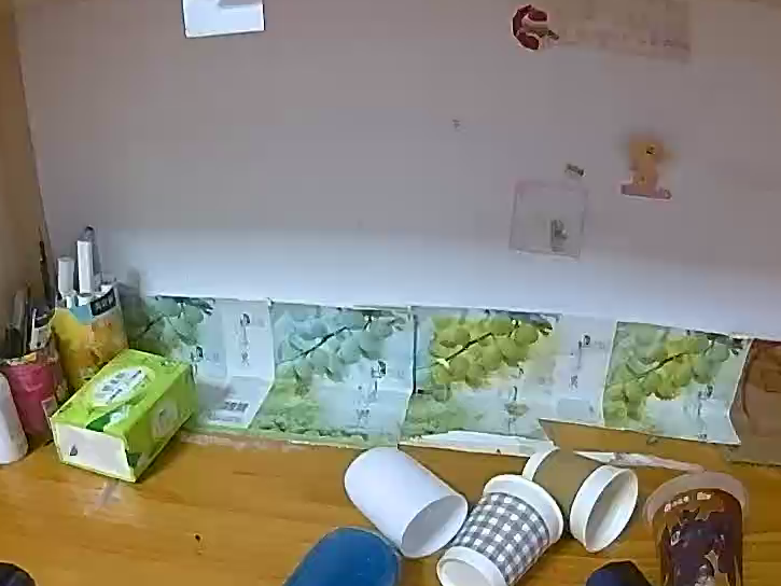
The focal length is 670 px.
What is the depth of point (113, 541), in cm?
53.6
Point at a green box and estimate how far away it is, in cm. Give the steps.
Location: (137, 401)
Edge pixels: (77, 467), (172, 359)
Size in pixels = sqrt((172 - 77)^2 + (467 - 359)^2) = 144 px
Actual size: about 14.2 cm
Depth = focal length * actual size / size in pixels = 670 * 14.2 / 144 = 66.1 cm
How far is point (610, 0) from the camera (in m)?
0.460
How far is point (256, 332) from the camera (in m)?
0.723
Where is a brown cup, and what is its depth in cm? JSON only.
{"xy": [693, 517], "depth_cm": 41.2}
